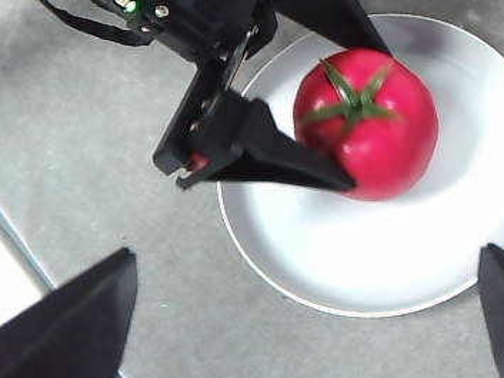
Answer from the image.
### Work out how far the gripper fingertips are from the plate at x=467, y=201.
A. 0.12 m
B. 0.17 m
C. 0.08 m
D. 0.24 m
D

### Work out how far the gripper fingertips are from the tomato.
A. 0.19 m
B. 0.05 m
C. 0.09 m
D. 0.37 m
A

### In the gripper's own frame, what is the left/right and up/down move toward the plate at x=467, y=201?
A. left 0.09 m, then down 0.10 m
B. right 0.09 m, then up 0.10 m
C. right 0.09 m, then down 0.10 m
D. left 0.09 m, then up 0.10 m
C

